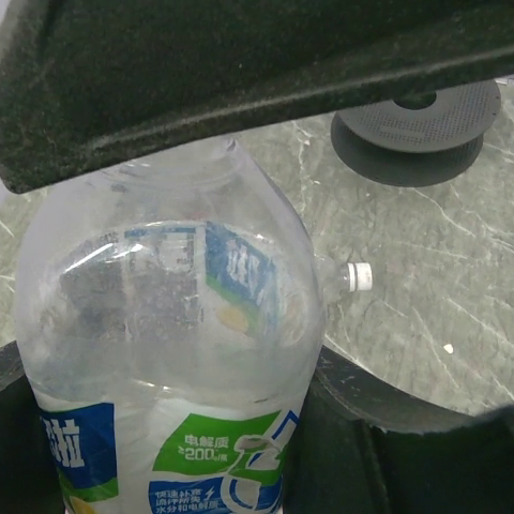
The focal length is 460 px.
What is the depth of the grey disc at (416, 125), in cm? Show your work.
Actual span ~ 17.2 cm
Endpoints: (358, 137), (499, 108)
Apparent span = sqrt((499 - 358)**2 + (137 - 108)**2) = 144 px
Depth = focal length * actual span / apparent span = 460 * 17.2 / 144 = 54.9 cm
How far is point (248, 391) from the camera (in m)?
0.08
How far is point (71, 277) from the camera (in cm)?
7.6
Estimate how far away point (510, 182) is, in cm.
57.8
